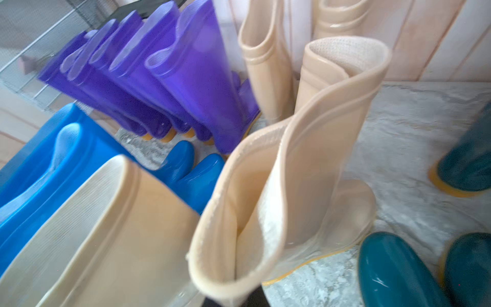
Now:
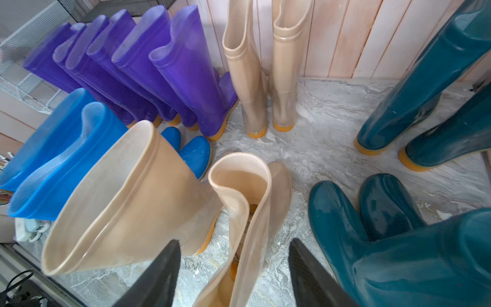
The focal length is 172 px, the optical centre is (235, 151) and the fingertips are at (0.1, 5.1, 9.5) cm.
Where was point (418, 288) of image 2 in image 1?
out of view
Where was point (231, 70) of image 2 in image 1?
[251, 77]
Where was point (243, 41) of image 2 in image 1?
[269, 36]
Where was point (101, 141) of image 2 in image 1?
[76, 174]
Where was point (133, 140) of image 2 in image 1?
[104, 182]
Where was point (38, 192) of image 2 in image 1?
out of view
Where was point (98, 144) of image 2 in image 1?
[72, 177]
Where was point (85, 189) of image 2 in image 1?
[32, 257]
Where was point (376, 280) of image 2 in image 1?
out of view
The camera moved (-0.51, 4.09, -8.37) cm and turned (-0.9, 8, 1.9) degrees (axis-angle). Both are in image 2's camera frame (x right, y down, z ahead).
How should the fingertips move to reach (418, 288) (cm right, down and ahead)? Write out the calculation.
In image 1: out of view, so can't triangulate
Estimated depth ≈ 15.1 cm
Right of the camera ≈ 16.1 cm
Down from the camera ≈ 11.3 cm
Offset = (right, down, depth) - fingertips = (16.1, 11.3, 15.1) - (0.1, 5.1, 9.5) = (16.0, 6.2, 5.6) cm
Between the fingers? no
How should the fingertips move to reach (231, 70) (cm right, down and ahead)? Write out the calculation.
In image 1: (251, 77)
Lens distortion: small
Without the rotation = (251, 77) rotated by (0.9, -8, -1.9) degrees = (224, 74)
Shift in x = 224 - 231 = -7 px, too small to triangulate
Estimated depth ≈ 28.3 cm
Right of the camera ≈ -0.7 cm
Down from the camera ≈ -12.4 cm
Offset = (right, down, depth) - fingertips = (-0.7, -12.4, 28.3) - (0.1, 5.1, 9.5) = (-0.8, -17.5, 18.8) cm
Between the fingers? no
